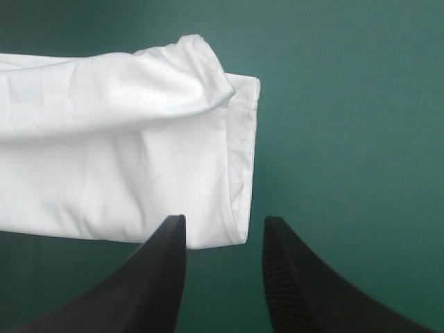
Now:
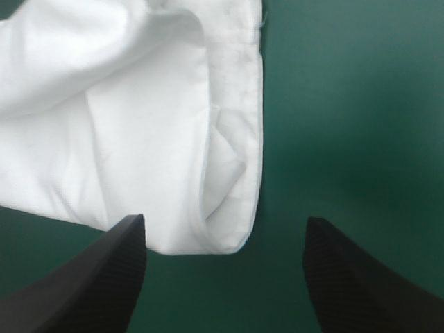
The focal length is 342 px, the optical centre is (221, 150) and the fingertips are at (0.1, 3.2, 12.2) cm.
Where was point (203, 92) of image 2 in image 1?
[223, 137]
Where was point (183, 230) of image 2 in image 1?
[216, 228]
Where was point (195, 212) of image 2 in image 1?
[228, 215]
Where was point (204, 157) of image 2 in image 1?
[228, 180]
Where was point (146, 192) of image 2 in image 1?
[183, 204]
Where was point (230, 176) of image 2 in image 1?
[234, 194]
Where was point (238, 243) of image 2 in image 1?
[244, 238]
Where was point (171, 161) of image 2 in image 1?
[202, 182]
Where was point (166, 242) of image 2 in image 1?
[198, 239]
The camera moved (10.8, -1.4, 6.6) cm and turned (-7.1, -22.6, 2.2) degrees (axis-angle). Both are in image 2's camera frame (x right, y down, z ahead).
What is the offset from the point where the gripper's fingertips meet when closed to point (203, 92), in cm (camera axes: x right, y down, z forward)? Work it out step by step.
In image 1: (223, 137)
Lens distortion: small
Without the rotation = (223, 137) rotated by (7.1, 22.6, -2.2) degrees = (365, 88)
Parallax in x = 365 - 203 = 162 px
Pixels from centre = 365 - 221 = 144 px
Depth = (focal length * move right - pixels from centre * move ahead) / parallax = (342 * 10.8 - 144 * 6.6) / 162 = (3693.6 - 950.4) / 162 = 2743.2 / 162 = 16.9 cm
Right of the camera = (x - centre x) * depth / focal length = (203 - 221) * 16.9 / 342 = -0.9 cm
Down from the camera = (y - centre y) * depth / focal length = (92 - 150) * 16.9 / 342 = -2.9 cm
From the fingertips = (right, down, depth) - fingertips = (-0.9, -2.9, 16.9) - (0.1, 3.2, 12.2) = (-1.0, -6.1, 4.7) cm
Between the fingers? no
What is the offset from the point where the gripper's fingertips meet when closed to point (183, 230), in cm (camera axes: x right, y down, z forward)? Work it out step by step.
In image 1: (216, 228)
Lens distortion: small
Without the rotation = (216, 228) rotated by (7.1, 22.6, -2.2) degrees = (359, 186)
Parallax in x = 359 - 183 = 176 px
Pixels from centre = 359 - 221 = 138 px
Depth = (focal length * move right - pixels from centre * move ahead) / parallax = (342 * 10.8 - 138 * 6.6) / 176 = (3693.6 - 910.8) / 176 = 2782.8 / 176 = 15.8 cm
Right of the camera = (x - centre x) * depth / focal length = (183 - 221) * 15.8 / 342 = -1.8 cm
Down from the camera = (y - centre y) * depth / focal length = (230 - 150) * 15.8 / 342 = 3.7 cm
From the fingertips = (right, down, depth) - fingertips = (-1.8, 3.7, 15.8) - (0.1, 3.2, 12.2) = (-1.9, 0.5, 3.6) cm
Between the fingers? no
